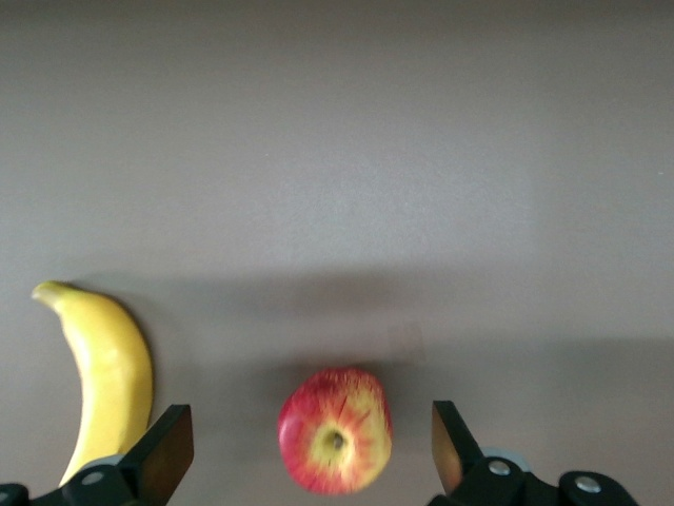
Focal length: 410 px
If someone viewed this photo upside down, would the apple look lower than the long curved yellow banana to them?
no
If a robot mixed up left and right and fetched what it thought was the right one of the apple and the long curved yellow banana in this image, which would it bring, the apple or the long curved yellow banana?
the long curved yellow banana
In standard image coordinates, where y grows downward, which of the apple or the long curved yellow banana has the larger y value?
the apple
Compared with the right side of the image, does the left side show more or less of the long curved yellow banana?
more
